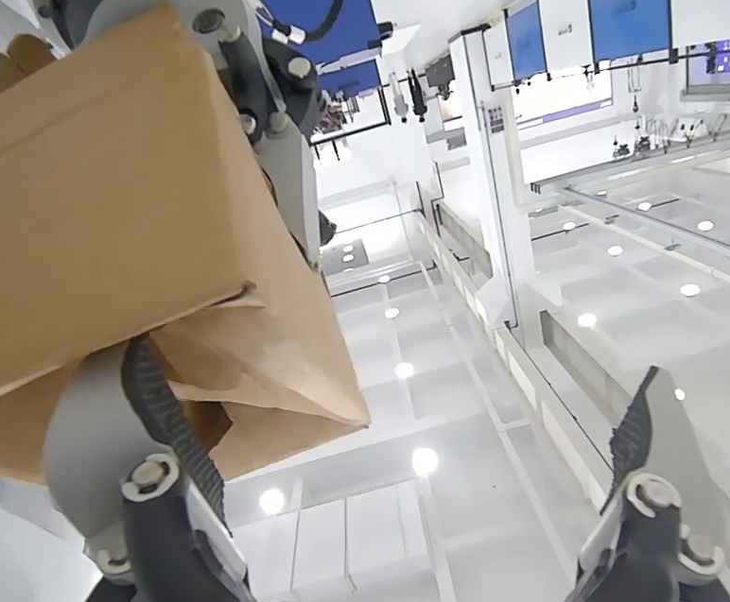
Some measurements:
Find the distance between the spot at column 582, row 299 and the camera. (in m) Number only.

6.365

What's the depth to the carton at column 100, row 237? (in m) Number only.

0.096

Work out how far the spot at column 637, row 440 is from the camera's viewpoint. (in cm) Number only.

8.9

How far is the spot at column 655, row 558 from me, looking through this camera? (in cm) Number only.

6.2

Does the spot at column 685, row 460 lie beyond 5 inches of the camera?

No.

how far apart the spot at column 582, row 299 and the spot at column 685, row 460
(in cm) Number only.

700.8

